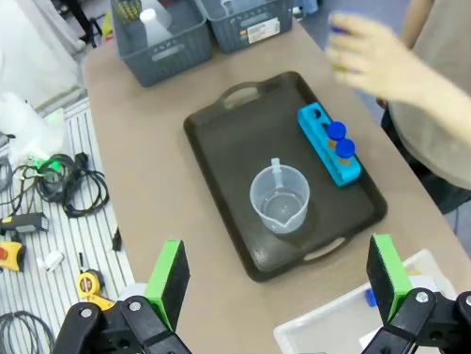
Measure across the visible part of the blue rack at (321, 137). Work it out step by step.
Actual size ≈ 17.6 cm
Edge pixels: (305, 106), (352, 180)
Size in the image = √((352 − 305)² + (180 − 106)²) = 88 px
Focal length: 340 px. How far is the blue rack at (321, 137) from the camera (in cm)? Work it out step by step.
Distance from the camera = focal length × actual size / size in the image = 340 × 17.6 / 88 = 68.0 cm
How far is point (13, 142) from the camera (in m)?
0.815
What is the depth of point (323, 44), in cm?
201.6
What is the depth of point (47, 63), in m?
1.713
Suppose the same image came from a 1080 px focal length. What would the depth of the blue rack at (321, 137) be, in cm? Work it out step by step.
Distance from the camera = focal length × actual size / size in the image = 1080 × 17.6 / 88 = 216.0 cm
